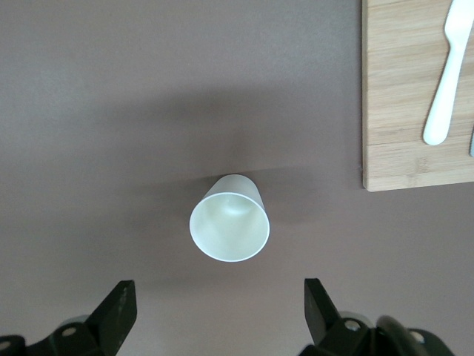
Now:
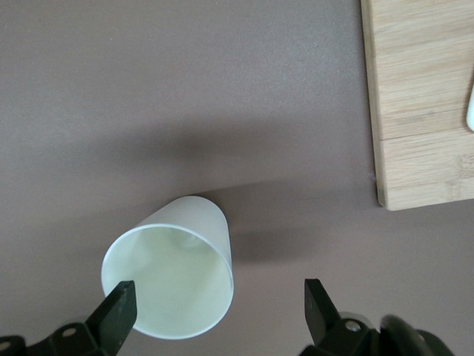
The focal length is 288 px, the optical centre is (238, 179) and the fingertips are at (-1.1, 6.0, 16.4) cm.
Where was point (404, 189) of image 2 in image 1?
[380, 178]
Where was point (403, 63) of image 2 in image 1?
[385, 96]
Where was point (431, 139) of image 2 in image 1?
[400, 146]
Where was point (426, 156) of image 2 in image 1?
[395, 157]
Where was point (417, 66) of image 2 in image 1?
[394, 99]
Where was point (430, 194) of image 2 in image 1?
[396, 182]
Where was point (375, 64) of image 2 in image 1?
[367, 95]
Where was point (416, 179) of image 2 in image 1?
[388, 171]
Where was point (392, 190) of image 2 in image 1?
[371, 178]
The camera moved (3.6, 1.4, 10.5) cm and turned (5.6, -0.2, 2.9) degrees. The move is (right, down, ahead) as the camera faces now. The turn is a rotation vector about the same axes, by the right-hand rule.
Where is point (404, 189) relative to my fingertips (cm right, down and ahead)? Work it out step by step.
Match in image 1: (380, 178)
Lens distortion: small
With the camera's turn undone = (380, 178) rotated by (-5.6, 0.2, -2.9) degrees = (382, 199)
Parallax in x = 382 - 404 = -22 px
Pixels from centre = 382 - 238 = 144 px
Depth = (focal length * move right - pixels from centre * move ahead) / parallax = (288 * 3.6 - 144 * 10.5) / (-22) = (1036.8 - 1512) / (-22) = -475.2 / (-22) = 21.6 cm
Right of the camera ~ 12.6 cm
Down from the camera ~ 0.8 cm
From the fingertips = (right, down, depth) - fingertips = (12.6, 0.8, 21.6) - (-1.1, 6.0, 16.4) = (13.7, -5.2, 5.2) cm
Would closing now pinch that exact spot? no
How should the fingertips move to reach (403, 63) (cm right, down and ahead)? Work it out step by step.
Match in image 1: (385, 96)
Lens distortion: small
With the camera's turn undone = (385, 96) rotated by (-5.6, 0.2, -2.9) degrees = (379, 119)
Parallax in y = 119 - 63 = 56 px
Pixels from centre = 119 - 179 = -60 px
Depth = (focal length * move down - pixels from centre * move ahead) / parallax = (288 * 1.4 - (-60) * 10.5) / 56 = (403.2 - (-630)) / 56 = 1033.2 / 56 = 18.4 cm
Right of the camera ~ 10.7 cm
Down from the camera ~ -7.5 cm
From the fingertips = (right, down, depth) - fingertips = (10.7, -7.5, 18.4) - (-1.1, 6.0, 16.4) = (11.8, -13.5, 2.0) cm
Would closing now pinch that exact spot? no
